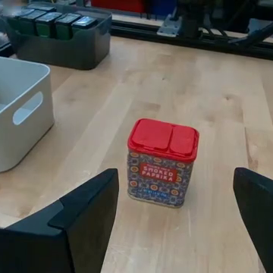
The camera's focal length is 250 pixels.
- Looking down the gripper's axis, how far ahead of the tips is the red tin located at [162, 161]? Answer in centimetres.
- 11.1 centimetres
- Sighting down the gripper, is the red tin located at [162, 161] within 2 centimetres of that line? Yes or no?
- No
